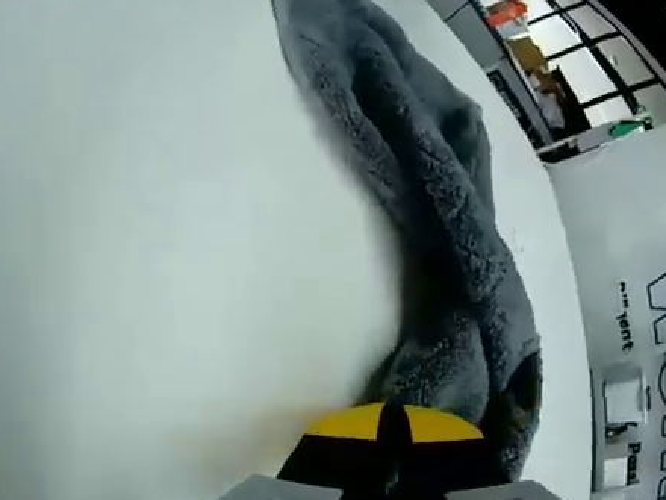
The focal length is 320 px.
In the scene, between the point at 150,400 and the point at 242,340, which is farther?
the point at 242,340

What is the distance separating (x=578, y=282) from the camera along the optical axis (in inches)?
70.52

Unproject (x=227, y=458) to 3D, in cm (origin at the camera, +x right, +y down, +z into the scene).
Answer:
(-4.0, 7.1, 9.0)

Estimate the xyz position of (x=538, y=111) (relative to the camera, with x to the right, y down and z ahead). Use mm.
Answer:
(1441, -1038, 1813)

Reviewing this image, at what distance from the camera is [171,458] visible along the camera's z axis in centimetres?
7.8

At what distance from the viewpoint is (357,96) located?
0.608 feet

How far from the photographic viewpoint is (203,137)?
0.12 metres

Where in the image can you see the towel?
[429, 182]

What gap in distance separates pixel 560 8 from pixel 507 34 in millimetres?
2736

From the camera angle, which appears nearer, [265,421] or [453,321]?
[265,421]

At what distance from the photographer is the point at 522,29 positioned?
1.82 meters

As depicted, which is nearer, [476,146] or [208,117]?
[208,117]

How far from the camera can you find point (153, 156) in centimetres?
10.4

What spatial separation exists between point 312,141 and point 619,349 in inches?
94.93

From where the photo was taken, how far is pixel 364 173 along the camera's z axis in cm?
18.4

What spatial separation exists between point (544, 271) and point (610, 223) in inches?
81.92

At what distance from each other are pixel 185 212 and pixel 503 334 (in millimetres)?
161

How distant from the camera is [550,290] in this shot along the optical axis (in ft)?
1.46
